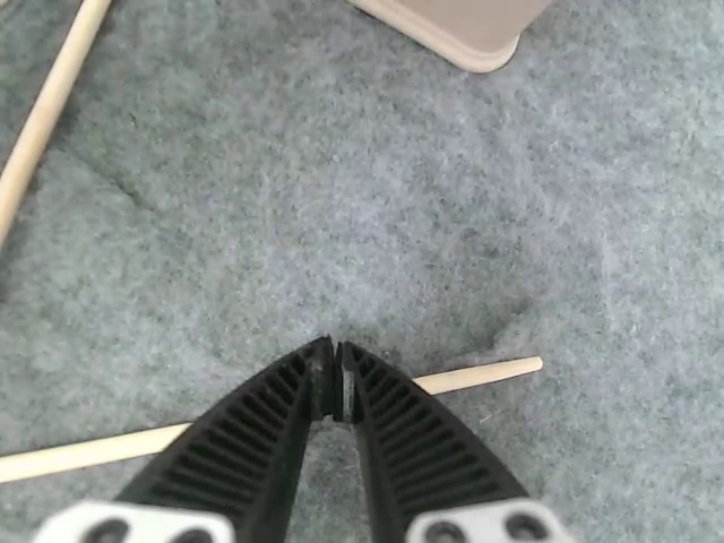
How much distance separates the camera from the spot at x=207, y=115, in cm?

15.2 cm.

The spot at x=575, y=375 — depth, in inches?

The camera is 6.8 in from the spot at x=575, y=375.

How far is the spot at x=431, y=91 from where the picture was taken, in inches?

That's 6.9 in.

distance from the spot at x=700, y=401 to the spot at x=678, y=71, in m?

That's roughly 0.131 m.

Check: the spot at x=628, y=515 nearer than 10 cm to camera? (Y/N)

N

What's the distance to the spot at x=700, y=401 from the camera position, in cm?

Around 18.7 cm.

